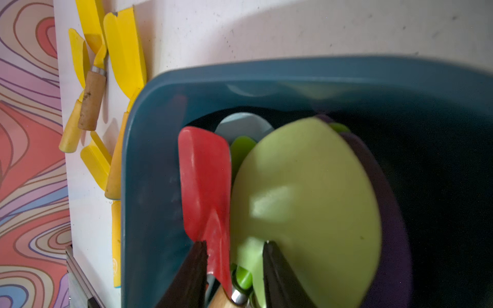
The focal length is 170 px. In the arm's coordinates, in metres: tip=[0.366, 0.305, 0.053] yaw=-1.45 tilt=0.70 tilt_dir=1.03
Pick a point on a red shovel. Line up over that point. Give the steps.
Red shovel: pixel (202, 148)
Spot straight below the gripper: (243, 248)
Gap right in the image ~ -0.026 m
Gap up in the image ~ 0.052 m
Image right, in the arm's axes = (cos(yaw), sin(yaw)) = (cos(-1.45), sin(-1.45)) = (0.121, -0.993)
Image up, in the arm's axes = (-sin(yaw), cos(yaw)) = (0.993, 0.121)
Move = gap right * image right + gap up * image up = -0.026 * (0.121, -0.993) + 0.052 * (0.993, 0.121) = (0.048, 0.032) m
Target = tip + move = (0.366, 0.305) + (0.048, 0.032) = (0.414, 0.337) m
Distance to move = sqrt(0.048**2 + 0.032**2) = 0.058 m
Lined up already (within 0.02 m)? 0.058 >= 0.02, so no
